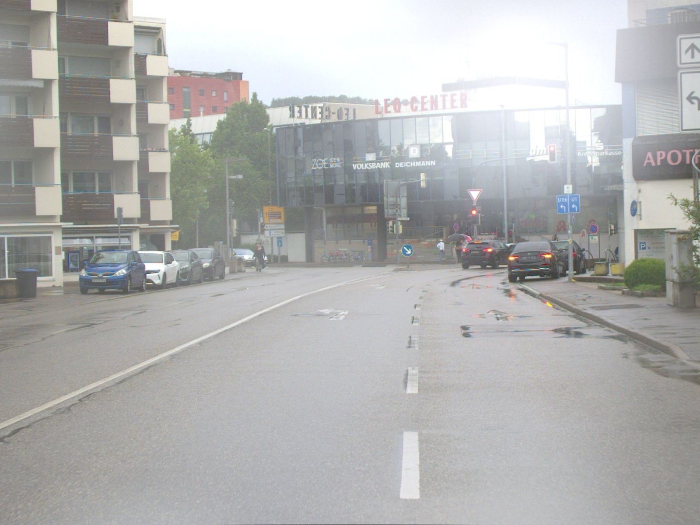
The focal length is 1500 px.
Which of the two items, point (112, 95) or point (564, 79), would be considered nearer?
point (564, 79)

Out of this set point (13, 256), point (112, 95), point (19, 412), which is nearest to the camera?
point (19, 412)

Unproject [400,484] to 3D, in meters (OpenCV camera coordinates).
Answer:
(0.32, 1.39, 9.45)

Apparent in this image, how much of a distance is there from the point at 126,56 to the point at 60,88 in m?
13.2

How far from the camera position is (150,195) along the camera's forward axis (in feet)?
240

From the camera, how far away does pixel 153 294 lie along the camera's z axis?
51452 mm

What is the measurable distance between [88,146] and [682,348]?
54607 mm

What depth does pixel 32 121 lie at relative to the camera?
6000 centimetres

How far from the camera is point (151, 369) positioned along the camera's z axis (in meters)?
17.4

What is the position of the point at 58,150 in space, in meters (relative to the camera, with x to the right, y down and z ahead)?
(-12.08, -4.63, 62.07)

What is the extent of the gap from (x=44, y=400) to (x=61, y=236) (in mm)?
47565

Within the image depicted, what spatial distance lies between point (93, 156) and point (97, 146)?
55 centimetres

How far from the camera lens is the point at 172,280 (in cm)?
5656

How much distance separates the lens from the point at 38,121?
6007cm

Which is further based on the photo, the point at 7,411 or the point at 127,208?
the point at 127,208

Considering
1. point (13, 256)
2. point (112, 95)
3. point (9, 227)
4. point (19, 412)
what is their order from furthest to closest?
point (112, 95) > point (13, 256) > point (9, 227) > point (19, 412)

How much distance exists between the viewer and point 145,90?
73.1 m

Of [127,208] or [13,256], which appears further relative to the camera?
[127,208]

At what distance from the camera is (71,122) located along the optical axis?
2413 inches

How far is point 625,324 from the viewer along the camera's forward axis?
24757mm

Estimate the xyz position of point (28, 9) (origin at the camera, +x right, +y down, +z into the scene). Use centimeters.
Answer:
(-1300, -1017, 6042)

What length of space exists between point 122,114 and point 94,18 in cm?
486

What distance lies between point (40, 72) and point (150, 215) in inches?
563
